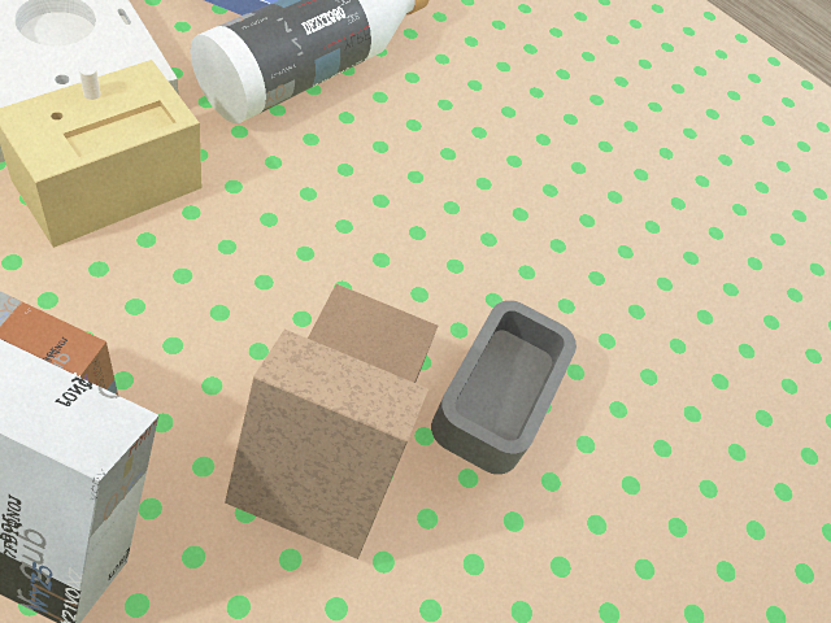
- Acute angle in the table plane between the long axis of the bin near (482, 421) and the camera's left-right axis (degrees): 63
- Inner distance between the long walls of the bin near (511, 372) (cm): 3.9
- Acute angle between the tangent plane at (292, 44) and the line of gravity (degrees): 51
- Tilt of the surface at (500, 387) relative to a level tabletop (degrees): 0
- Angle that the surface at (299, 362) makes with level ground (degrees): 17
